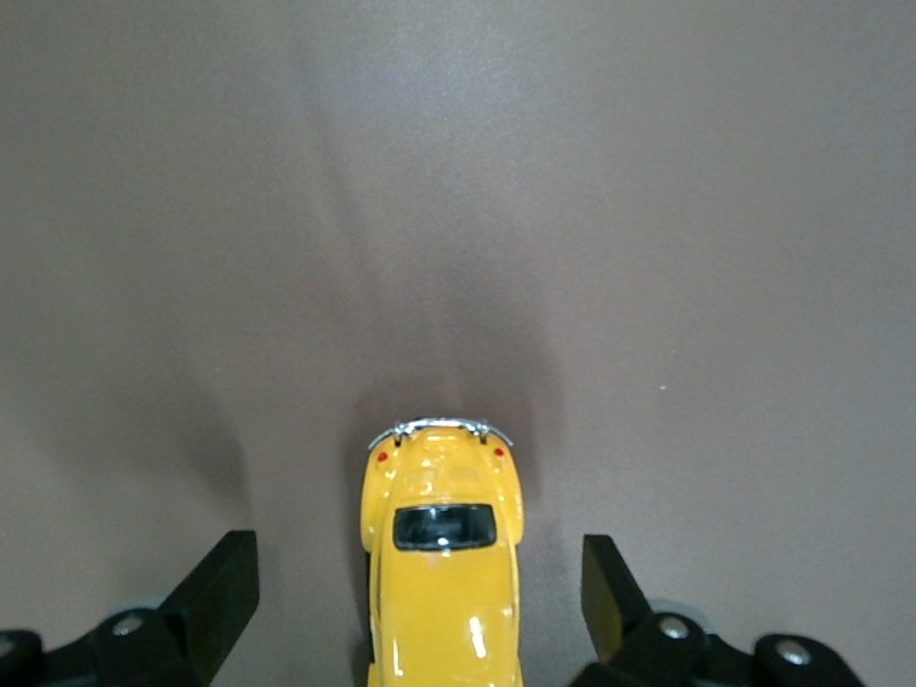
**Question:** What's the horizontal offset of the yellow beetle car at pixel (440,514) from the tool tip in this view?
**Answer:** 5 mm to the right.

